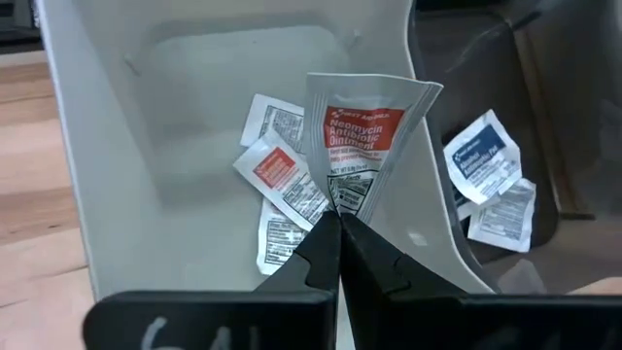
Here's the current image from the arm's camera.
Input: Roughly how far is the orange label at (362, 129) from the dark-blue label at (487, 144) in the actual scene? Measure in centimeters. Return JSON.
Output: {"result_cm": 14.4}
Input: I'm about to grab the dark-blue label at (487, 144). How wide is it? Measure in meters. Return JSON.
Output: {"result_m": 0.018}
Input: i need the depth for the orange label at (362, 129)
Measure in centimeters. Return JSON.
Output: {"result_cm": 10.3}
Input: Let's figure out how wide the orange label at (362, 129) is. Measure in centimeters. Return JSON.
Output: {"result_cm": 1.3}
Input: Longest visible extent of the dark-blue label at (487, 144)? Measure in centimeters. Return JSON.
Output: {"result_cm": 3.6}
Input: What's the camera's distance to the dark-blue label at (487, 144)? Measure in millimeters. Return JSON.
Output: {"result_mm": 208}
